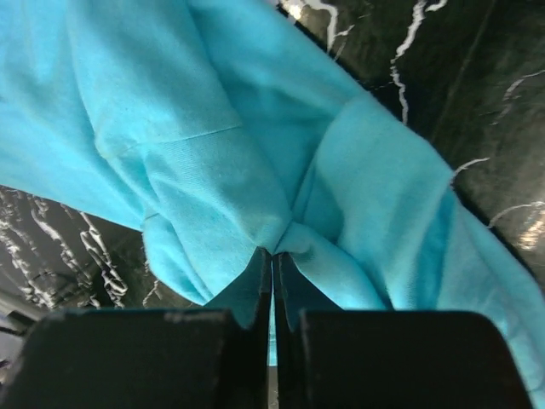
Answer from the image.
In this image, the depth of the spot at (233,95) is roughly 14.6 centimetres.
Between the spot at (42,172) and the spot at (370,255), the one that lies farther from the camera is the spot at (42,172).
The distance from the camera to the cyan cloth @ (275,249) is 13.7 centimetres.
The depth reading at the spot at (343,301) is 13.7 centimetres.
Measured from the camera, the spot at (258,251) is 13.2 centimetres away.
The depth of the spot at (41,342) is 3.2 centimetres.
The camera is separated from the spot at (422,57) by 11.9 centimetres.
